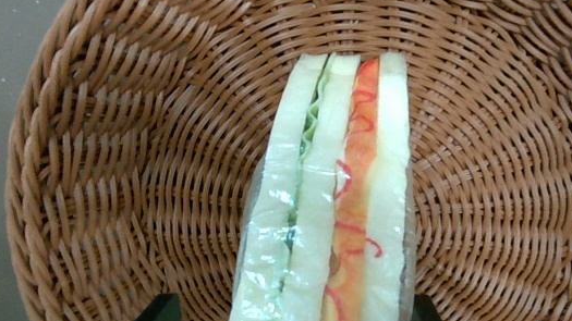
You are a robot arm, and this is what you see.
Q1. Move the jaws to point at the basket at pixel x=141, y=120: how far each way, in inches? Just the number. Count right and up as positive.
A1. [-3.0, +2.7]

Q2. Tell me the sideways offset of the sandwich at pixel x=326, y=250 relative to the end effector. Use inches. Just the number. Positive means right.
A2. +0.4

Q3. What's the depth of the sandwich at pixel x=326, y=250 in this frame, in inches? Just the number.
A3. 5.2

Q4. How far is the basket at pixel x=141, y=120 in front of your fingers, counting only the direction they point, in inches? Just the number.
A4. 1.9

